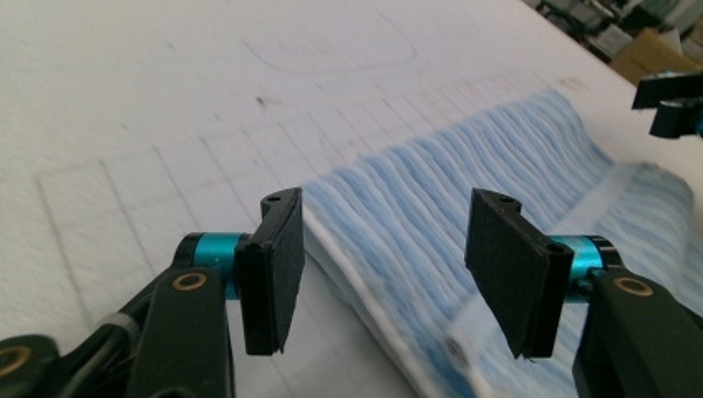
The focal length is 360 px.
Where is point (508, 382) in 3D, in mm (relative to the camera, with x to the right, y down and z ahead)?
(54, 63, 124)

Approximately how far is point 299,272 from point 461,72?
0.264 m

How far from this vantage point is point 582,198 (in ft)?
0.804

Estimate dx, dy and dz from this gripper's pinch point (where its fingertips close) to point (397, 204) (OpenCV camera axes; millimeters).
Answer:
(13, -5, 64)

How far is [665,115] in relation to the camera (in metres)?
0.236

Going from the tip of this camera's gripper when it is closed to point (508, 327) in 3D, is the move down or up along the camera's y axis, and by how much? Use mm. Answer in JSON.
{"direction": "down", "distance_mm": 22}

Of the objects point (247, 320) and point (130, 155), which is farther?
point (130, 155)

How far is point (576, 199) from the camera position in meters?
0.241

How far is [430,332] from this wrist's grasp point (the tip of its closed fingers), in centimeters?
4.5

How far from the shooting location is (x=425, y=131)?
0.227 meters

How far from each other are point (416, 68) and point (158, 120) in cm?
19.1

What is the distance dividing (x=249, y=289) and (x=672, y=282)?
0.256 meters

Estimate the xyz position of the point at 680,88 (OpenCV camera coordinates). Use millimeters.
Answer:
(226, -76, 245)

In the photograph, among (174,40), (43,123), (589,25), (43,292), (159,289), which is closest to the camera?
(159,289)

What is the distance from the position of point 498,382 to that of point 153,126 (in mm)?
168

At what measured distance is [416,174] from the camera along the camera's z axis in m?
0.197

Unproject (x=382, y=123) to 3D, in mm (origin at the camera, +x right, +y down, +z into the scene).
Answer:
(18, -45, 216)

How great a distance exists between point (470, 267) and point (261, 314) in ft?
0.218

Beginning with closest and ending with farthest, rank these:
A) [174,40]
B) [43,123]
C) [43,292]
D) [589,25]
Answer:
[43,292]
[43,123]
[174,40]
[589,25]

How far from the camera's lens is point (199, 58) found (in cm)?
19.3

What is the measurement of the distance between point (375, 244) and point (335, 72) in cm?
12.9

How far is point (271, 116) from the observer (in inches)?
7.32

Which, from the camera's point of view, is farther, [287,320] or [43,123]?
[43,123]

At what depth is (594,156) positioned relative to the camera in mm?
292

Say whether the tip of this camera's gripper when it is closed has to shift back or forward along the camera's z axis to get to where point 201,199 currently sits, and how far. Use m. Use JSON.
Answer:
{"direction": "forward", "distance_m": 0.029}

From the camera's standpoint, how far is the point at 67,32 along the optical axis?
0.563 ft

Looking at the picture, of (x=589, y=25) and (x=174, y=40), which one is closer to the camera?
(x=174, y=40)
